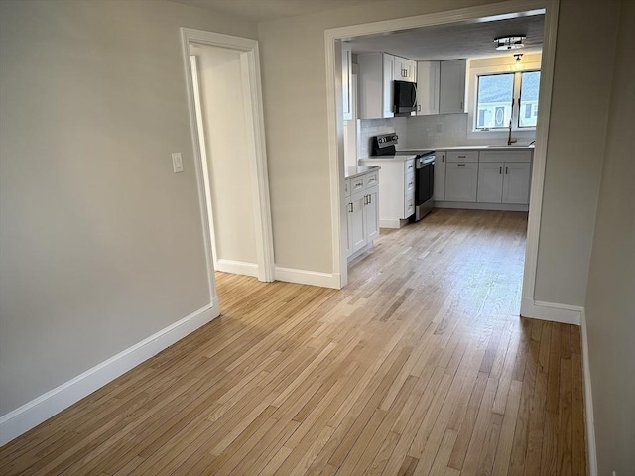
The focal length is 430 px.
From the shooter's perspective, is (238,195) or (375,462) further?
(238,195)

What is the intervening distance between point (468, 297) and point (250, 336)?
1829mm

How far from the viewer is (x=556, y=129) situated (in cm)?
283

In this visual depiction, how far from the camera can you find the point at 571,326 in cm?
306

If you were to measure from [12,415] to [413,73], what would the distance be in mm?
6326

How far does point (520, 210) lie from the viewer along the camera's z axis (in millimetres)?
6590

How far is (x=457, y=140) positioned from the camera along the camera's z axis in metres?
7.31

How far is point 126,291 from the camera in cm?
270

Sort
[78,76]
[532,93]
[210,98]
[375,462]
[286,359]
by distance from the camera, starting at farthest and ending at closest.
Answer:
1. [532,93]
2. [210,98]
3. [286,359]
4. [78,76]
5. [375,462]

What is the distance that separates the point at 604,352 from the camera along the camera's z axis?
1.77 metres

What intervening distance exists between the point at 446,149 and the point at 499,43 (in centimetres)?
203

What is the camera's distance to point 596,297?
229 cm

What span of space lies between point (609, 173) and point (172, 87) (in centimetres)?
266

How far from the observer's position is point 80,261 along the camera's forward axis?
2.40m

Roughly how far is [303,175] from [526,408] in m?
2.46

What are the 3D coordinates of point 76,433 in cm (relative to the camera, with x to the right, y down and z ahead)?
(-122, 100, 221)

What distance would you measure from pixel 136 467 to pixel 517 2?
133 inches

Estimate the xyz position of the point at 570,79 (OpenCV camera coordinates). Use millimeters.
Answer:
(1581, -991, 2721)

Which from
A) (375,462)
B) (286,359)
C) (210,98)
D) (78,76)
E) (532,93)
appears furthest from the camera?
(532,93)

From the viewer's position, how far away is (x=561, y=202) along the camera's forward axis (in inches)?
115

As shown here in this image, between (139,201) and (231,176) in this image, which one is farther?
(231,176)

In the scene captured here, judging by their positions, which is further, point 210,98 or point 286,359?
point 210,98

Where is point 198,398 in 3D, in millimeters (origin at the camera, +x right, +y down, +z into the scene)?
(-669, 905, 2453)
